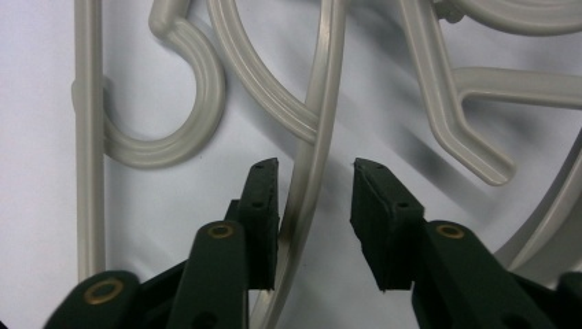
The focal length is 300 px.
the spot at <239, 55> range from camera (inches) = 4.5
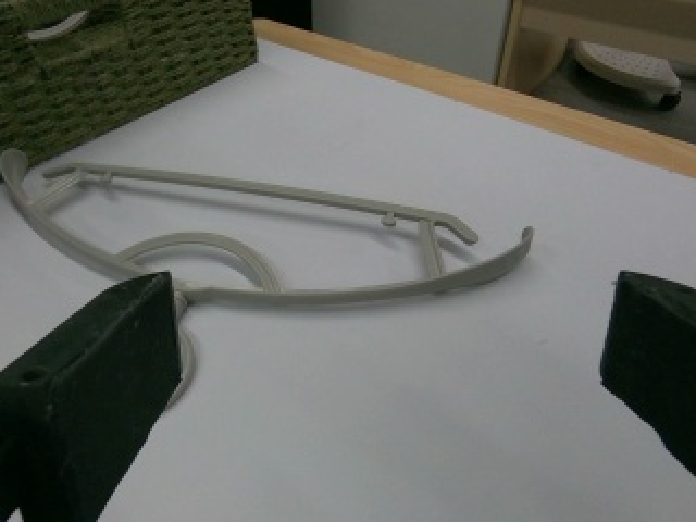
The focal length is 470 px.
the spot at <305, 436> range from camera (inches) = 9.2
